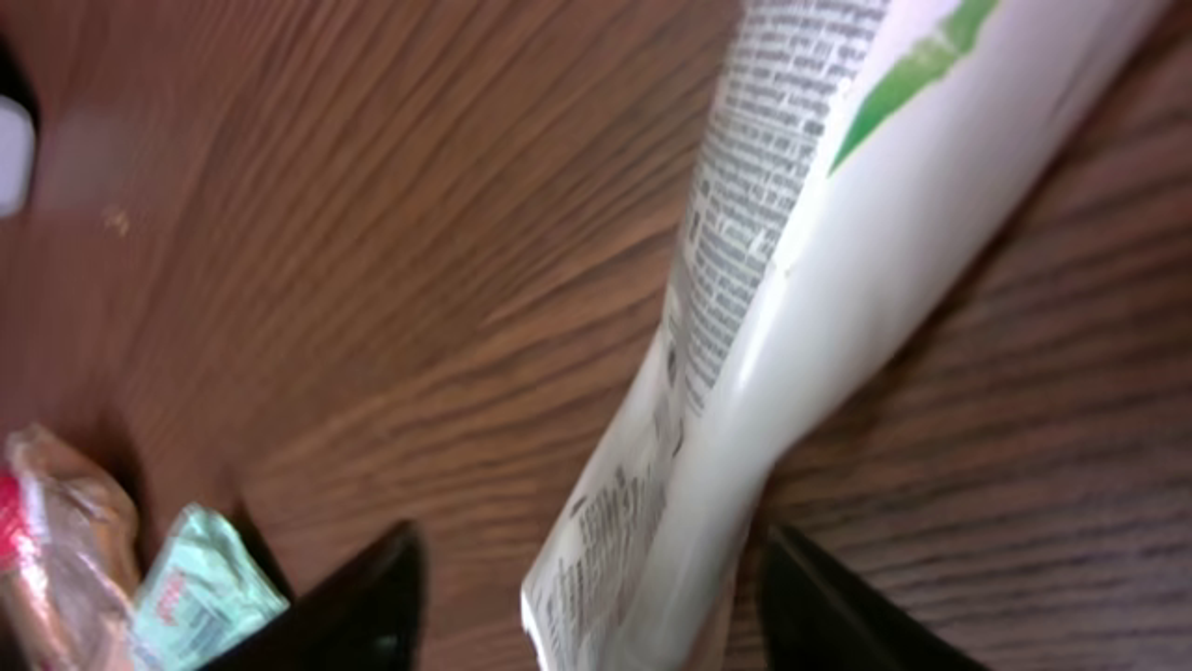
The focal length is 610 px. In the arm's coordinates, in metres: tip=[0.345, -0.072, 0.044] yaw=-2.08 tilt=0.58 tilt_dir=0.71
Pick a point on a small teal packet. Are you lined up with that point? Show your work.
Small teal packet: pixel (209, 599)
Spot straight below the gripper: (711, 440)
Error right in the picture: about -0.217 m
Error up in the picture: about -0.120 m
Picture right, in the arm's axes = (cos(yaw), sin(yaw)) = (cos(-2.08), sin(-2.08)) = (-0.487, -0.873)
Picture up, in the arm's axes = (-sin(yaw), cos(yaw)) = (0.873, -0.487)
Move = error right * picture right + error up * picture up = -0.217 * (-0.487, -0.873) + (-0.120) * (0.873, -0.487) = (0.001, 0.248) m
Target = tip + move = (0.345, -0.072) + (0.001, 0.248) = (0.346, 0.176) m
Length of the move = sqrt(0.001^2 + 0.248^2) = 0.248 m
Lined up (within 0.02 m)? 0.248 >= 0.02, so no
